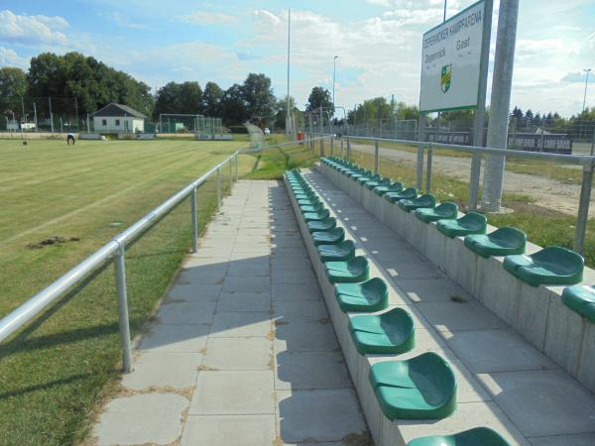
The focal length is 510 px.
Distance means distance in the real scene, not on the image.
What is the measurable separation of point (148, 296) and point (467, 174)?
9.24 metres

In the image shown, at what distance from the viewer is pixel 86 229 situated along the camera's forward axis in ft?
28.9

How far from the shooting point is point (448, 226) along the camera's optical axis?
464 centimetres

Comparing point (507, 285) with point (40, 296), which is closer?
point (40, 296)

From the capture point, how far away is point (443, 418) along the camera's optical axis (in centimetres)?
233

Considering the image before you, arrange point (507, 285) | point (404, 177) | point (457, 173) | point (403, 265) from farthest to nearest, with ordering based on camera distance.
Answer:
point (457, 173) → point (404, 177) → point (403, 265) → point (507, 285)

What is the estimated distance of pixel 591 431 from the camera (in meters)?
2.32

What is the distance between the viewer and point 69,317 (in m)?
4.49

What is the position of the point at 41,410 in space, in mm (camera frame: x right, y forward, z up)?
(-1503, 3006, -1102)

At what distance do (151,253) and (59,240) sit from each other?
2.02 m

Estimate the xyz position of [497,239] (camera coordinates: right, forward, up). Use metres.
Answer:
(1.62, 4.16, -0.13)

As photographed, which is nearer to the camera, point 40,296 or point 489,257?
point 40,296

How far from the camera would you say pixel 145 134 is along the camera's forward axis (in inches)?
2381

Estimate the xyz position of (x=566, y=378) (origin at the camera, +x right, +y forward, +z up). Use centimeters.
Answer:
(148, 282, -85)

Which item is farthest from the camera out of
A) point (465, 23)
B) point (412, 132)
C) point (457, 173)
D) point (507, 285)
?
point (412, 132)

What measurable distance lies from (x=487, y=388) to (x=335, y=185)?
909 centimetres

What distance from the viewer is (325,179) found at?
13.2 meters

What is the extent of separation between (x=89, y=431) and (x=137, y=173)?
1695cm

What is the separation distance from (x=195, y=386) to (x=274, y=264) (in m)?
3.04

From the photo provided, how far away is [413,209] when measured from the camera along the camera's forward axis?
588cm

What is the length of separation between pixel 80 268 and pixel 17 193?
12284 mm

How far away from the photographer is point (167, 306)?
4.77m

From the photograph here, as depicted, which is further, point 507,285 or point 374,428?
point 507,285
